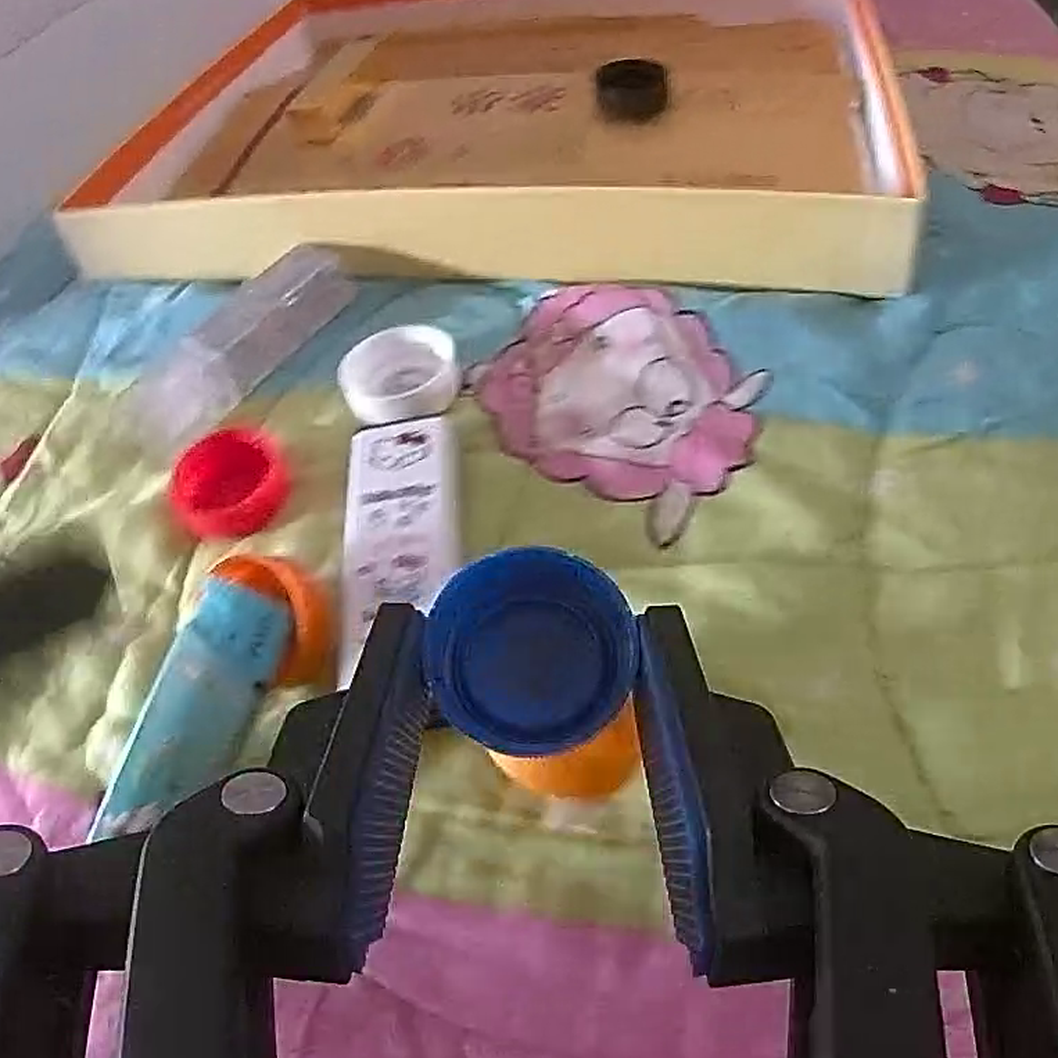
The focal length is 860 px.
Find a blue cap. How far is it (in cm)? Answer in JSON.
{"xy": [533, 637], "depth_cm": 12.2}
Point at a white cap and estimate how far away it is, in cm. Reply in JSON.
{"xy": [401, 375], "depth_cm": 22.5}
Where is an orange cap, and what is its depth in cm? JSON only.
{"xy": [286, 581], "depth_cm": 16.9}
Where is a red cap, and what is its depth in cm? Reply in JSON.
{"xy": [232, 481], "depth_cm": 21.6}
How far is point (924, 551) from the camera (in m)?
0.174
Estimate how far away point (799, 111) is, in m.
0.311
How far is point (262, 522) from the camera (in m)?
0.205
